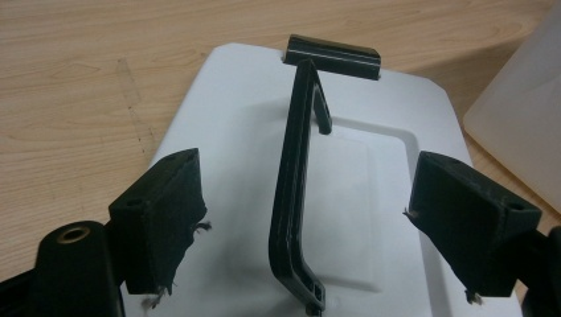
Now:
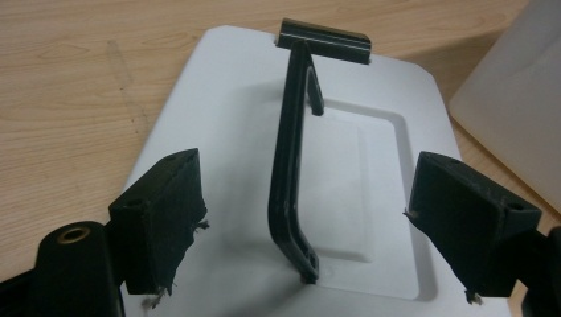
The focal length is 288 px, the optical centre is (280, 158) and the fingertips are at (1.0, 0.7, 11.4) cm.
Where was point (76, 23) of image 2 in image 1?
[88, 42]
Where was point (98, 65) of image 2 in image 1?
[108, 84]
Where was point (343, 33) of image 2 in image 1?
[352, 49]
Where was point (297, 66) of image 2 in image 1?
[302, 83]
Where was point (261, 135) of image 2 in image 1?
[265, 156]
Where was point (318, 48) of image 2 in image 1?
[325, 64]
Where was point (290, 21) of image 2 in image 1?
[298, 37]
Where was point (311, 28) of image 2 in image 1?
[319, 44]
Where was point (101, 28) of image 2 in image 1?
[112, 47]
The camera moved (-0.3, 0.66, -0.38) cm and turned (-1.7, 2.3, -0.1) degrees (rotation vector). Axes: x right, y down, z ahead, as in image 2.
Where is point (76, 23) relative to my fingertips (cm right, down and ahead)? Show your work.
Same point in image 1: (88, 42)
Lens distortion: small
Without the rotation = (88, 42) rotated by (1.7, -2.3, 0.1) degrees = (68, 28)
Parallax in x = 68 - 76 = -8 px, too small to triangulate
Estimated depth ≈ 23.0 cm
Right of the camera ≈ -16.5 cm
Down from the camera ≈ -11.0 cm
From the fingertips = (right, down, depth) - fingertips = (-16.5, -11.0, 23.0) - (1.0, 0.7, 11.4) = (-17.5, -11.7, 11.6) cm
Between the fingers? no
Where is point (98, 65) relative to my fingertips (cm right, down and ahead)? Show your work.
Same point in image 1: (108, 84)
Lens distortion: small
Without the rotation = (108, 84) rotated by (1.7, -2.3, 0.1) degrees = (91, 72)
Parallax in x = 91 - 98 = -7 px, too small to triangulate
Estimated depth ≈ 20.7 cm
Right of the camera ≈ -13.2 cm
Down from the camera ≈ -6.8 cm
From the fingertips = (right, down, depth) - fingertips = (-13.2, -6.8, 20.7) - (1.0, 0.7, 11.4) = (-14.2, -7.5, 9.3) cm
Between the fingers? no
